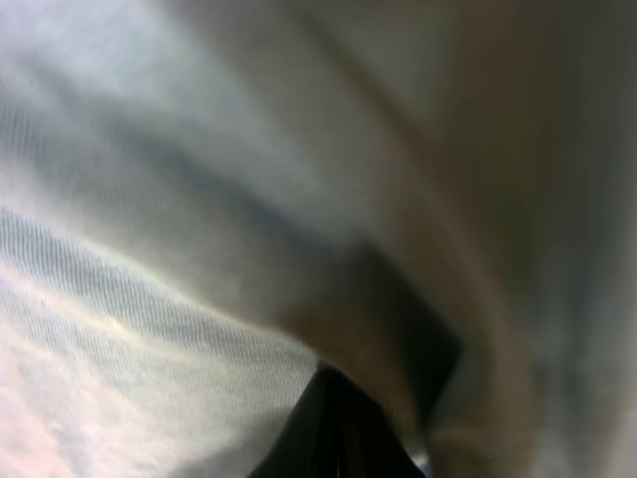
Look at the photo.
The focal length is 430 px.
Q1. How far does the camera sit from the spot at pixel column 31, row 242 (inches)? Leave out the unit.
A1. 3.9

Q2. Range to the spot at pixel column 446, row 314 (inches)? Leave out the unit.
A2. 3.3

Q3. Give me the range from the camera to the spot at pixel column 158, row 56. Measure in inches. Leave out the unit.
A3. 2.9

Q4. Compute the depth of the spot at pixel column 303, row 53 in camera coordinates. Measure in inches. Leave out the unit.
A4. 2.7

Q5. Distance of the spot at pixel column 112, row 163 from the lens (inches)? Leave out the unit.
A5. 3.3

Q6. What's the depth of the spot at pixel column 558, row 417 in this frame (inches)? Leave out the unit.
A6. 3.6

Q7. Checking: how far is the spot at pixel column 13, row 23 from my camera right now (inches)? Leave out the unit.
A7. 3.0

